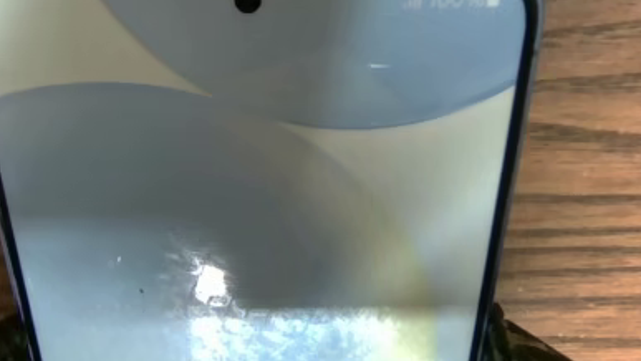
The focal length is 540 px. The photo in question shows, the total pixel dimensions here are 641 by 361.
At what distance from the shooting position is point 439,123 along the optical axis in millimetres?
77

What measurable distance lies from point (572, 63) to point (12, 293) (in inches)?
3.85

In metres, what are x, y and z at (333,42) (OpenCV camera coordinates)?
(0.002, -0.018, 0.069)

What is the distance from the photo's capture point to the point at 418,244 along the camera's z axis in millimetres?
85

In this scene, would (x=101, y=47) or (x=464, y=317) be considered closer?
(x=101, y=47)

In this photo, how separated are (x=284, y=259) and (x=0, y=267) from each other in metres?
0.048

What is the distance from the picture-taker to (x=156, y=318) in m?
0.086

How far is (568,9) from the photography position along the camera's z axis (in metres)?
0.080

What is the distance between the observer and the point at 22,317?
3.36 inches

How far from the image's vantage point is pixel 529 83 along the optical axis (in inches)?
3.09

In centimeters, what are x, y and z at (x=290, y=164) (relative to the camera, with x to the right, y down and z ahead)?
(-0.4, -0.2, 7.7)

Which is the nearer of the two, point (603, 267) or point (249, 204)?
point (249, 204)

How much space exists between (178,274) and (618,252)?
0.076 m

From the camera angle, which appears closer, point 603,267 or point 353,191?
point 353,191

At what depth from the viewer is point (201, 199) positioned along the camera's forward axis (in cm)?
7.7

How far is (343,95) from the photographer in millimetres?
73

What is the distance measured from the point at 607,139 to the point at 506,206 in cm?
2.0

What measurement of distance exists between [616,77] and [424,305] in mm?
46

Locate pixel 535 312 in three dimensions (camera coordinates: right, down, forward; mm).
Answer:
(39, 24, 103)

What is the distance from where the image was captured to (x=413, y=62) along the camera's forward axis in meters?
0.072

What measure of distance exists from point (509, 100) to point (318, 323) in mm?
45
